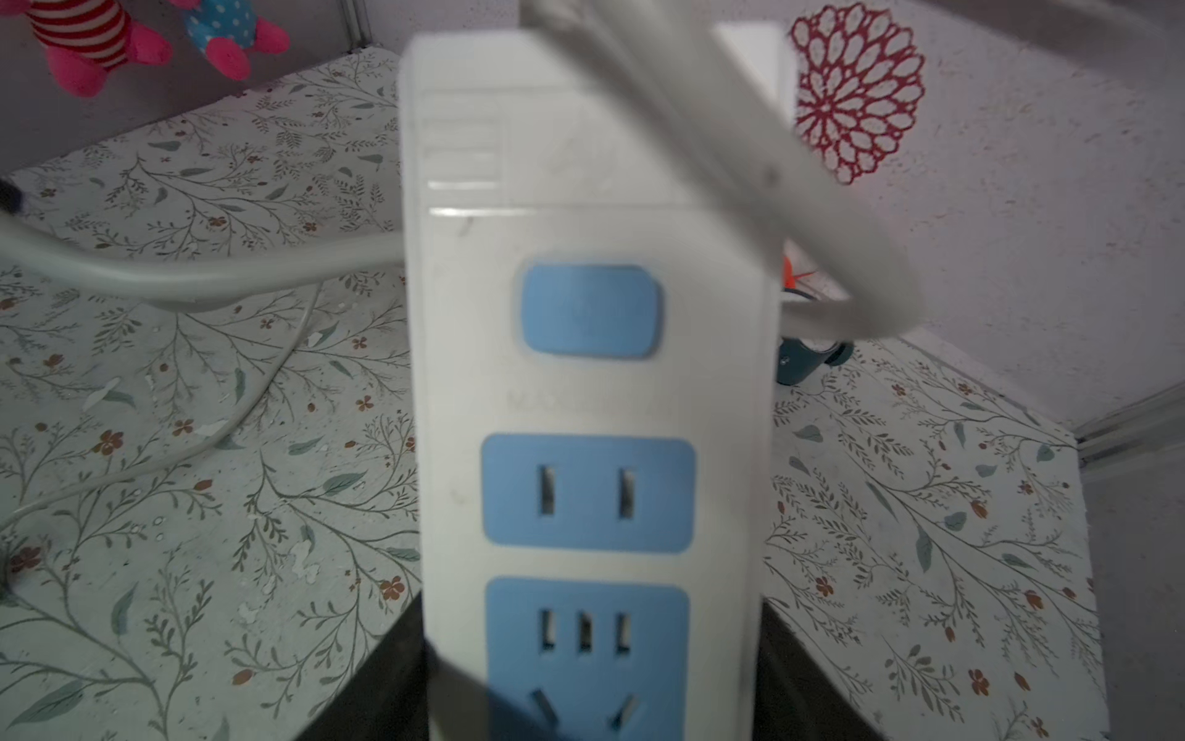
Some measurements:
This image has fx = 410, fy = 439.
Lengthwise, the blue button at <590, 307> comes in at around two centimetres.
